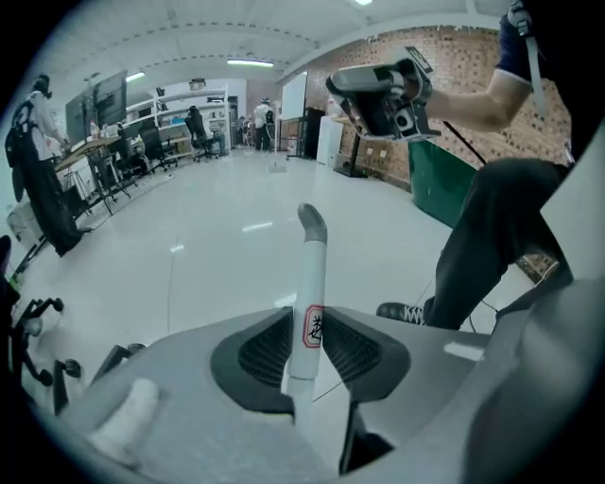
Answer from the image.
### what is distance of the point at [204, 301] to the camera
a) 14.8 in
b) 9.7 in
a)

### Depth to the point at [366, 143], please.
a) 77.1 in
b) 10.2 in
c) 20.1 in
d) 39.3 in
a)

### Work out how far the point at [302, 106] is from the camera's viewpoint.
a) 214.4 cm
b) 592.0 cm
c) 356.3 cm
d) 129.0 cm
a)

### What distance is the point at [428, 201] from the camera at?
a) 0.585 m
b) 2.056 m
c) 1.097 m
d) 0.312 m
c)

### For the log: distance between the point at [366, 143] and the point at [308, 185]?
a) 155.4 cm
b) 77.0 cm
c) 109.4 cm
a)

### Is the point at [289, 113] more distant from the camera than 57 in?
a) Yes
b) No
a)

